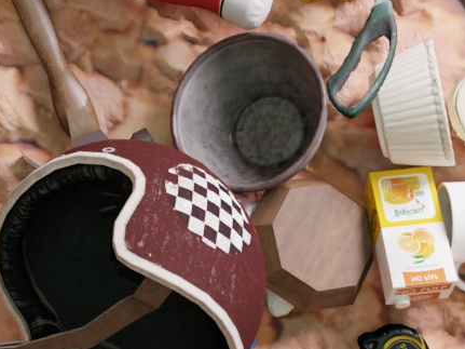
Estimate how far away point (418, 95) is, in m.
0.869
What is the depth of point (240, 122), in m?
0.861
